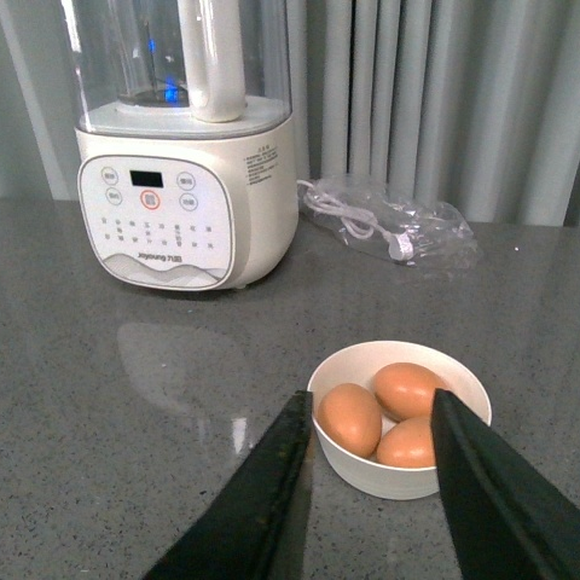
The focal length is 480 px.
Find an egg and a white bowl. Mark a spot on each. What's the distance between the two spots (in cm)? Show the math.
Egg: at (348, 411), depth ≈ 30.9 cm
White bowl: at (355, 363), depth ≈ 35.4 cm
Difference in the image plane ≈ 2.6 cm
Depth difference = 35.4 - 30.9 = 4.5 cm
Total distance = √(difference in the image plane² + depth difference²) = √(2.6² + 4.5²) = 5.2 cm
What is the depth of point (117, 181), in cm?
43.2
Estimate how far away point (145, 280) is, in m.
0.48
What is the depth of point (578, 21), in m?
0.57
